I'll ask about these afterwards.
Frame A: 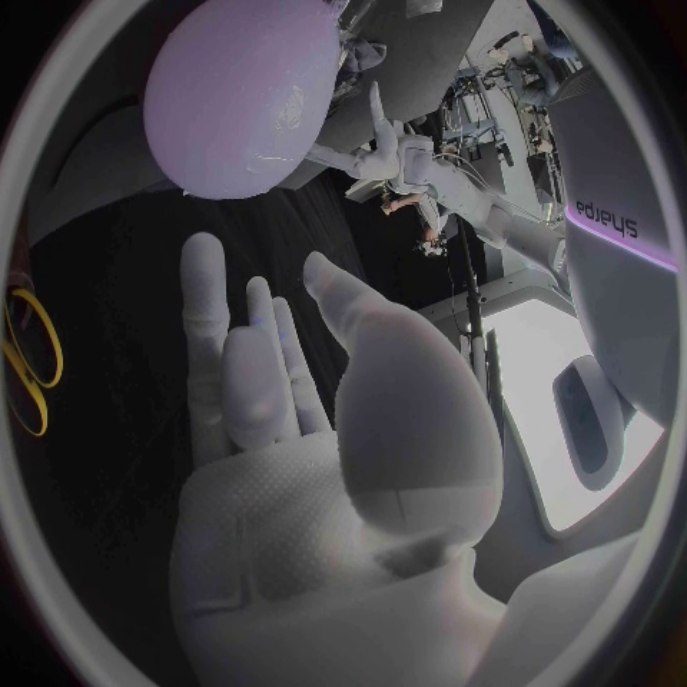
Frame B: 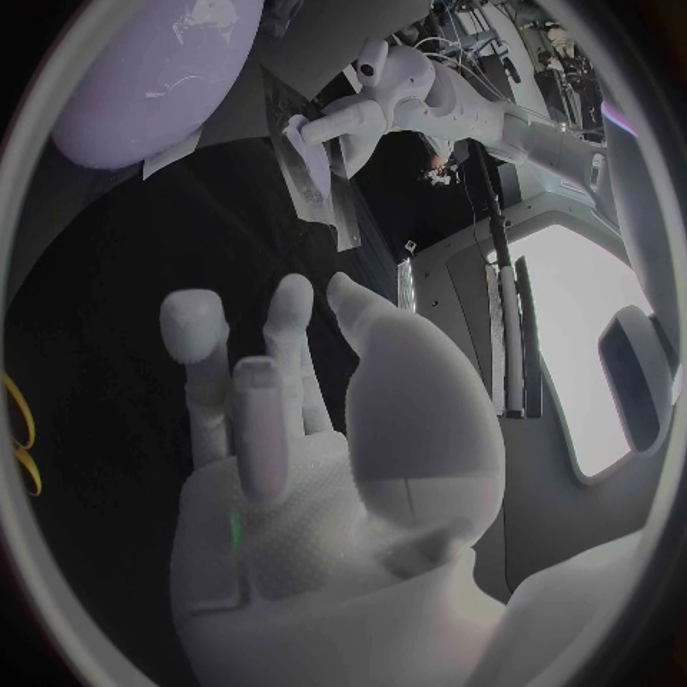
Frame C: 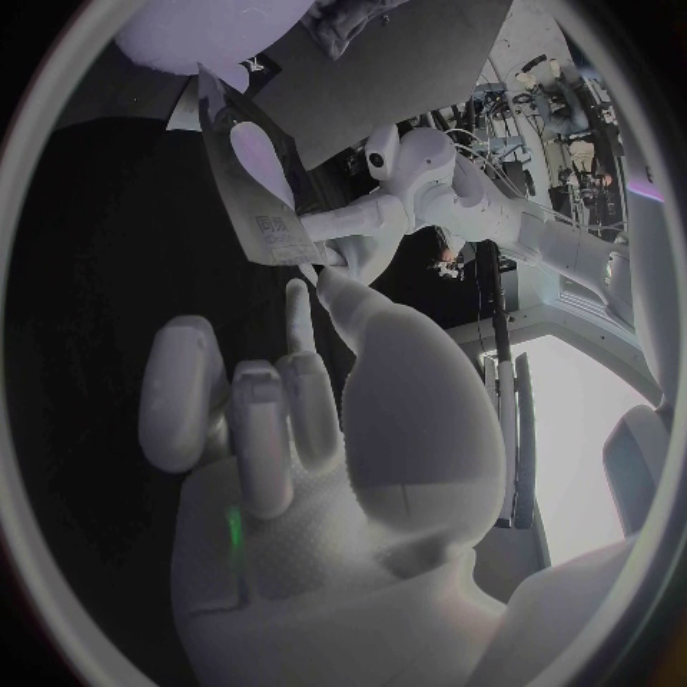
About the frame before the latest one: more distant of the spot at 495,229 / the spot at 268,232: The spot at 268,232
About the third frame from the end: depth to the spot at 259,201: 97.1 cm
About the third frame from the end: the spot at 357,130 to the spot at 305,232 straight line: 108.6 cm
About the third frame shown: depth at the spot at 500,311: 50.0 cm
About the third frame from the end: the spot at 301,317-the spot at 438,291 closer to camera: The spot at 301,317
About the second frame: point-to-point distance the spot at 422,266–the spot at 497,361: 244.3 cm
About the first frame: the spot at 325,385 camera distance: 128.7 cm
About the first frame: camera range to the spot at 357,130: 44.8 cm
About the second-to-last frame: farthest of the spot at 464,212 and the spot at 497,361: The spot at 464,212
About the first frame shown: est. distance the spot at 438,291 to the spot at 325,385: 246.6 cm
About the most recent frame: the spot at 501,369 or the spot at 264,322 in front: The spot at 501,369
